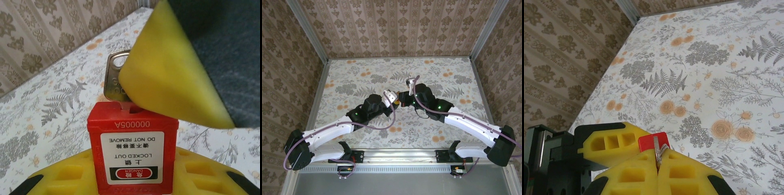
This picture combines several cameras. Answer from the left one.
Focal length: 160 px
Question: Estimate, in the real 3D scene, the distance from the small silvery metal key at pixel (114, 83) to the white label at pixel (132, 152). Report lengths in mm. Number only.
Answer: 31

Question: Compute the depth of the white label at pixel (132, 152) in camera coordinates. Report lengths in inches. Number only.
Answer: 2.7

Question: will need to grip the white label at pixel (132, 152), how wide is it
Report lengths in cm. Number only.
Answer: 2.6

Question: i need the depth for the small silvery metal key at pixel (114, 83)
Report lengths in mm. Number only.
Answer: 68

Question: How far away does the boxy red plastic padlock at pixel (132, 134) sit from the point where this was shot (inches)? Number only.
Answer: 2.6

